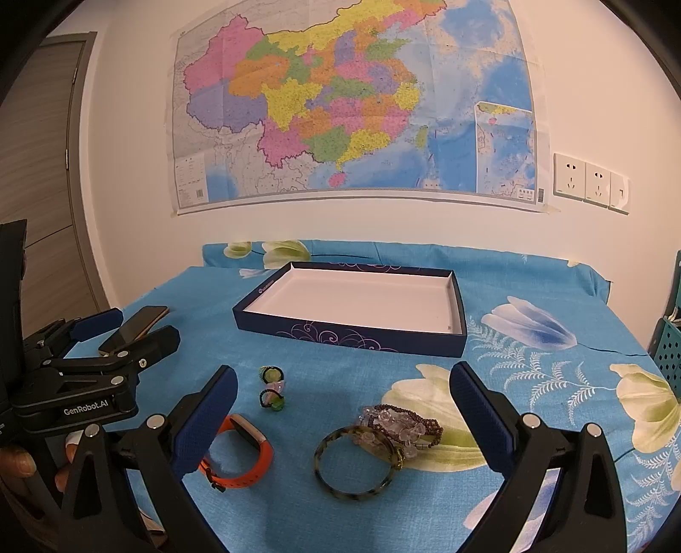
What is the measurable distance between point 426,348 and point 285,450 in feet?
0.59

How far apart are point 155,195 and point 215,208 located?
0.29 metres

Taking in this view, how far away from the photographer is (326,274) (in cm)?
47.4

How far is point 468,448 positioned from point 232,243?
0.65 metres

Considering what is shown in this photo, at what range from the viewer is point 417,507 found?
12.9 centimetres

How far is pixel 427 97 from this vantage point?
0.37 meters

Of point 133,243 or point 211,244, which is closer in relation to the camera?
point 211,244

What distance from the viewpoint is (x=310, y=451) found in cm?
18.2

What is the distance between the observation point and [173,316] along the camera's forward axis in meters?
0.38

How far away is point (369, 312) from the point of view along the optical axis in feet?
1.20

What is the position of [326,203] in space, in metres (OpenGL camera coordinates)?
(-0.033, 0.190, -0.524)

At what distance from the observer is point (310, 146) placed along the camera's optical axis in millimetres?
474

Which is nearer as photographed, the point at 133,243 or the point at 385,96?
the point at 385,96

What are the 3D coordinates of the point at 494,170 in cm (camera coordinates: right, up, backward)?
(29.1, 23.6, -39.7)

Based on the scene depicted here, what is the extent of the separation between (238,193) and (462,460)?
0.65 metres

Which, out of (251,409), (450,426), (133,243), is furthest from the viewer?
(133,243)

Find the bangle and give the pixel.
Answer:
(354, 464)

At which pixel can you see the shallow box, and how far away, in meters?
(357, 312), 0.369 meters

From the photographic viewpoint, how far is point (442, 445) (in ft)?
0.57
